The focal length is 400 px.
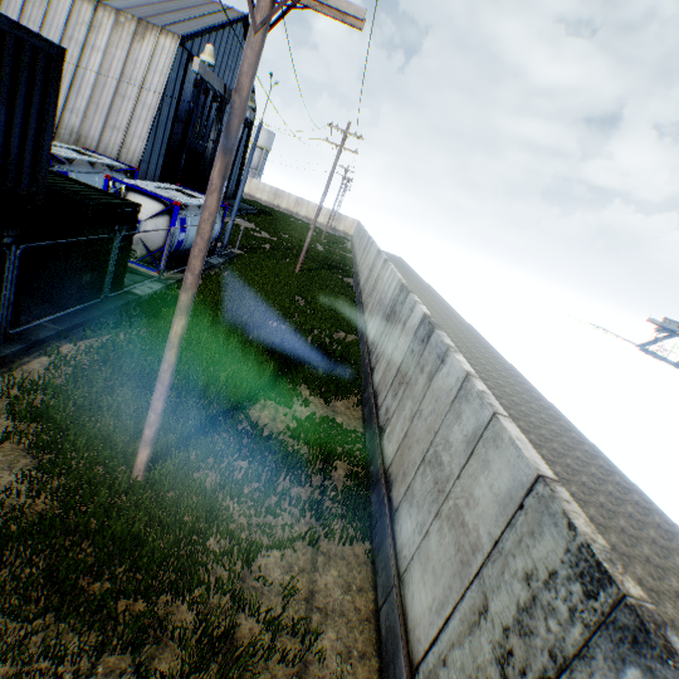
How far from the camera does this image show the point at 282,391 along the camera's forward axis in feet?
36.4

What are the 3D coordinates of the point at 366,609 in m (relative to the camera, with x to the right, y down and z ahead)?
(0.42, 4.17, 6.32)

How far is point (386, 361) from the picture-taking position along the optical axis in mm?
11618

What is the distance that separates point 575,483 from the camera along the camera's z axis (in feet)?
44.1

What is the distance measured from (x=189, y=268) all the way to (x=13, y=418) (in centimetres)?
450

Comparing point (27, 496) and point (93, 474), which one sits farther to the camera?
point (93, 474)

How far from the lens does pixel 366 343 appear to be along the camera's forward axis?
52.5ft

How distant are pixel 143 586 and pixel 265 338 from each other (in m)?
9.33

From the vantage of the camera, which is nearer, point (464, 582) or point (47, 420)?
point (464, 582)

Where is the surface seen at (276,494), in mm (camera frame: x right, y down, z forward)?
(-1209, 2947, 7694)

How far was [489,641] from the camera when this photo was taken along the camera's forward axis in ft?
12.3

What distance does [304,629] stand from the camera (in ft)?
17.5

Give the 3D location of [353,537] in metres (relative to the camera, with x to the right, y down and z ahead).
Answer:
(0.26, 3.53, 7.26)

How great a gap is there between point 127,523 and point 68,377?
4069 millimetres

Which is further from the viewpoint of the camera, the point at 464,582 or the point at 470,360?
the point at 470,360

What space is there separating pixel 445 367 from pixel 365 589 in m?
3.87

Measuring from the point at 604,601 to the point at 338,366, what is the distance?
38.5ft

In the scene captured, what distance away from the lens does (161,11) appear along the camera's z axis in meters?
28.7

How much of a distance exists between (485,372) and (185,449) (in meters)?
18.4

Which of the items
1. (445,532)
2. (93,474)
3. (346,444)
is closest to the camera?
(445,532)

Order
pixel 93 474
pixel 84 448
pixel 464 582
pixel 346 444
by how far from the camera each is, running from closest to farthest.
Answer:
1. pixel 464 582
2. pixel 93 474
3. pixel 84 448
4. pixel 346 444

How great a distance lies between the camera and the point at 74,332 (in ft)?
33.8

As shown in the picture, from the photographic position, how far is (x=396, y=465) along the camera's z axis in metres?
7.75
